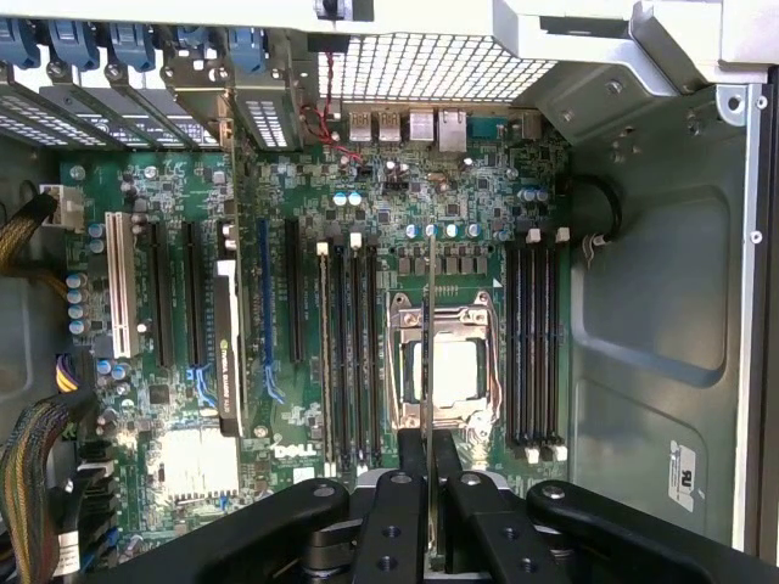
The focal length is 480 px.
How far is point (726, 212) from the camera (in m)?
0.191
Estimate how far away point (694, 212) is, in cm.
21.2
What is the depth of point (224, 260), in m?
0.237
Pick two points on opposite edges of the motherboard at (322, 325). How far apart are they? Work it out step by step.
Real span ≈ 31.0 cm
Edges: (89, 353), (568, 297)
Span in the image = √((568 - 89)² + (353 - 297)²) = 482 px
